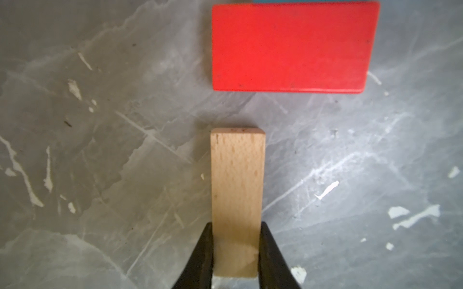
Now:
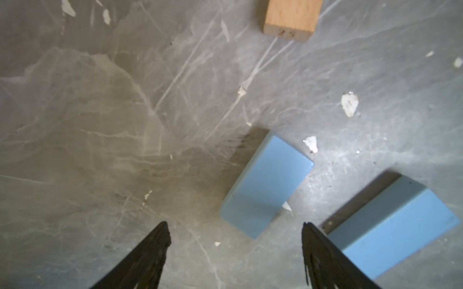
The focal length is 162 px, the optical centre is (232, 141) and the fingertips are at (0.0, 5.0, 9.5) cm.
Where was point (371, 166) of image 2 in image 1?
out of view
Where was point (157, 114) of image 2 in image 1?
[129, 278]
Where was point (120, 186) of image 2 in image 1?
out of view
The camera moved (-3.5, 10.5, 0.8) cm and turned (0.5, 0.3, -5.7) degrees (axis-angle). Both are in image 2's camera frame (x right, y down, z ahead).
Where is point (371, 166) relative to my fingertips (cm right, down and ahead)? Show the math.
Match in image 1: out of view, so can't triangulate
Estimated depth: about 10.1 cm
Right of the camera = (x - centre x) * depth / focal length = (371 - 232) * 10.1 / 162 = 8.7 cm
Down from the camera = (y - centre y) * depth / focal length = (166 - 141) * 10.1 / 162 = 1.6 cm
From the fingertips = (right, down, depth) - fingertips = (8.7, 1.6, 10.1) - (0.0, 5.0, 9.5) = (8.7, -3.4, 0.6) cm
Between the fingers? no
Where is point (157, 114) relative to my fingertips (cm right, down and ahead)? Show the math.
Match in image 1: (129, 278)
Lens distortion: small
Without the rotation = (129, 278) rotated by (-0.5, -0.3, 5.7) degrees = (114, 270)
Disparity in y = 270 - 114 = 156 px
Pixels from centre = 270 - 141 = 129 px
Depth = (focal length * move down - pixels from centre * move ahead) / disparity = (162 * 10.5 - 129 * 0.8) / 156 = (1701 - 103.2) / 156 = 1597.8 / 156 = 10.2 cm
Right of the camera = (x - centre x) * depth / focal length = (157 - 232) * 10.2 / 162 = -4.7 cm
Down from the camera = (y - centre y) * depth / focal length = (114 - 141) * 10.2 / 162 = -1.7 cm
From the fingertips = (right, down, depth) - fingertips = (-4.7, -1.7, 10.2) - (0.0, 5.0, 9.5) = (-4.7, -6.7, 0.7) cm
Between the fingers? no
